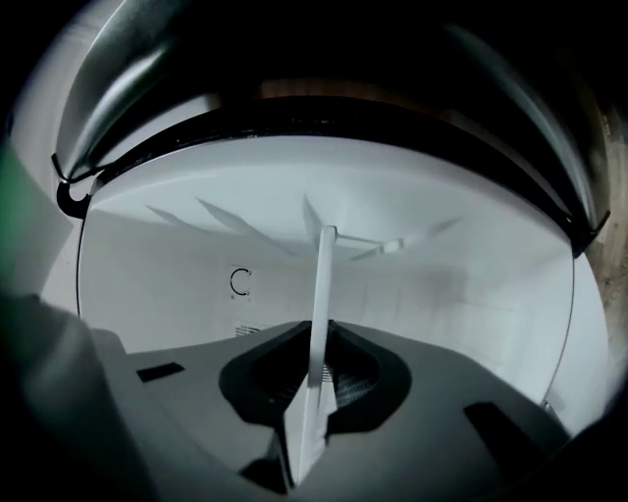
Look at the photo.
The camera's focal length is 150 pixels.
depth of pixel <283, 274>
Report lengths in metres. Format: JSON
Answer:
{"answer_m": 0.224}
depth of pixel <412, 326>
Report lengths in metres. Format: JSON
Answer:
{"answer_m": 0.199}
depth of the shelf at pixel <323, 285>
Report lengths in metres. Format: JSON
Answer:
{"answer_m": 0.084}
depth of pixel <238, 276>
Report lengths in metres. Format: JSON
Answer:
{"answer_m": 0.229}
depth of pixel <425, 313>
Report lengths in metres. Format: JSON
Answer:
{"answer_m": 0.198}
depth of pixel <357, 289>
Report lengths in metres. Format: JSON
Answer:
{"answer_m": 0.216}
